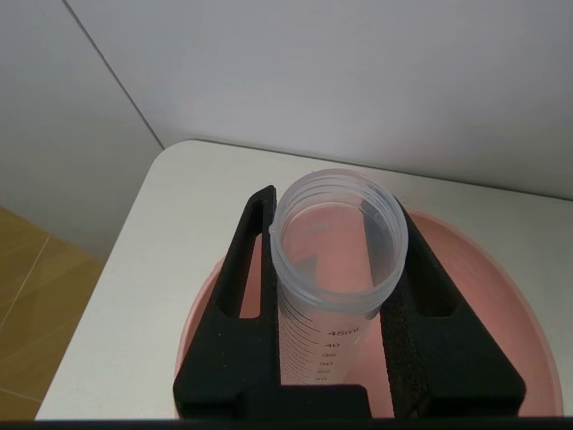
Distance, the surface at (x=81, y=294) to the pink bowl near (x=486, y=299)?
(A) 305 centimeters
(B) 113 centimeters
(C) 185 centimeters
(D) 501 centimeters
B
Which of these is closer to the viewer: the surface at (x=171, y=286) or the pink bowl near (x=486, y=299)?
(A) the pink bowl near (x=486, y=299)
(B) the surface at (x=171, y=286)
A
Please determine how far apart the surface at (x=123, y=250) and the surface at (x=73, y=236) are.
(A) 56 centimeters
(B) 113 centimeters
A
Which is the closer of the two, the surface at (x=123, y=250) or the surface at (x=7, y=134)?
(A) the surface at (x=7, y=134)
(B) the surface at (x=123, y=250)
B
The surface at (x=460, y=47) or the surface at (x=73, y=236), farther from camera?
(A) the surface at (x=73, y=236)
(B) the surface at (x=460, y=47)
A
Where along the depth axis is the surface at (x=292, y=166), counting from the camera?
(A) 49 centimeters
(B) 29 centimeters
B
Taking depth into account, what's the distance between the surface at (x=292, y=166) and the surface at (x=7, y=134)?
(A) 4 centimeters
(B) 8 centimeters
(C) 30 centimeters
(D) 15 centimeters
C
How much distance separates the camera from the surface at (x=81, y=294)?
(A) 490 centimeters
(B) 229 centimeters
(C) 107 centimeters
C
